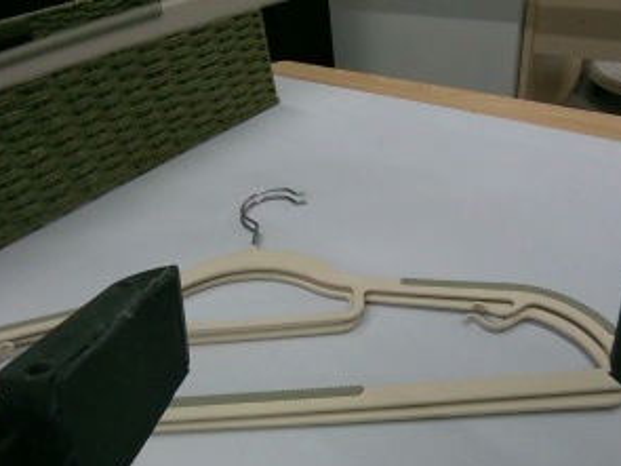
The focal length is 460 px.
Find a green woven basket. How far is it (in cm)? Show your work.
Location: (22, 152)
Edges: (60, 69), (103, 192)
Size in the image = sqrt((103 - 60)**2 + (192 - 69)**2) = 130 px
Actual size ~ 10.6 cm
Distance = focal length * actual size / size in the image = 460 * 10.6 / 130 = 37.5 cm
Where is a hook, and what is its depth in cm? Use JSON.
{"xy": [278, 195], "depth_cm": 38.7}
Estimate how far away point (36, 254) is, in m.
0.36
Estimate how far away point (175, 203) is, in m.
0.40
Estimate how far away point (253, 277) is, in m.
0.31
